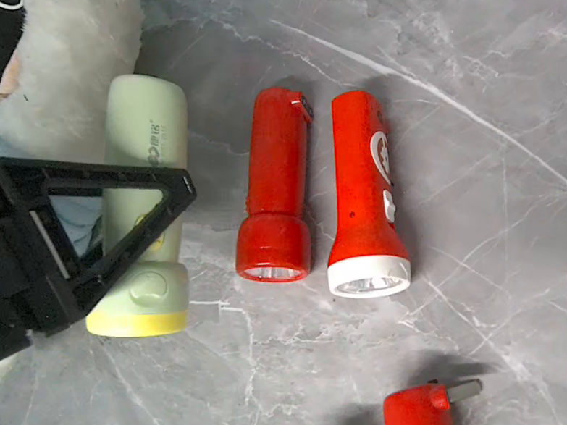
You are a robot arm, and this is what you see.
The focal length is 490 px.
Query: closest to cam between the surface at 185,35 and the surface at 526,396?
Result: the surface at 526,396
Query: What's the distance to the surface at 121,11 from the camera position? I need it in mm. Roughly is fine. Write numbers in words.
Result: three hundred fifty-nine millimetres
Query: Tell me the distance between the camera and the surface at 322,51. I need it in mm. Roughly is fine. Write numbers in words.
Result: three hundred seventy-eight millimetres
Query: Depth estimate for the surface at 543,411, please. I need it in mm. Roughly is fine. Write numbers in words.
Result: two hundred twenty-five millimetres
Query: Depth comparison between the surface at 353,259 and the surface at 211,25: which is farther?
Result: the surface at 211,25
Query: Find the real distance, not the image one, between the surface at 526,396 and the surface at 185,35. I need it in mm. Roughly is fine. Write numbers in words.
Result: three hundred ninety-four millimetres
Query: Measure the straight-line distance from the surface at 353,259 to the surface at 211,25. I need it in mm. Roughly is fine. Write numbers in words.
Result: two hundred seventy-three millimetres
